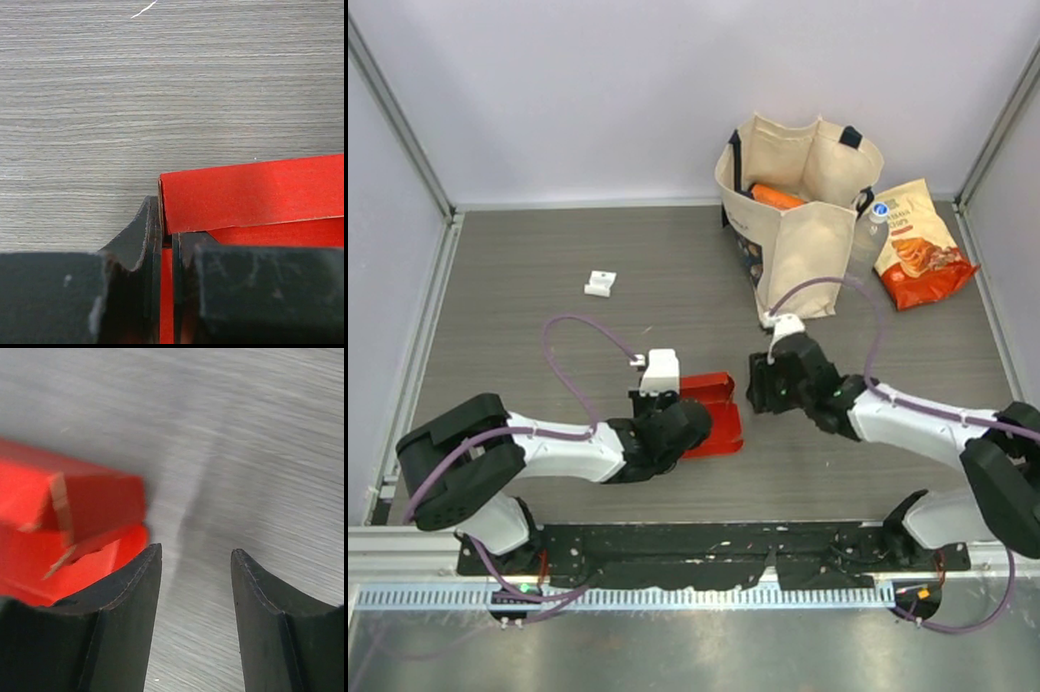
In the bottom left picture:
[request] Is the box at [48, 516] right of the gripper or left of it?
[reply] Left.
